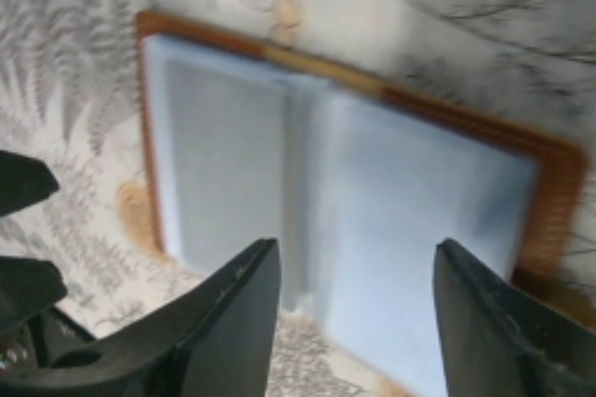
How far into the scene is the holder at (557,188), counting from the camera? 14.8 cm
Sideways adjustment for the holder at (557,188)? 5.2 cm to the right
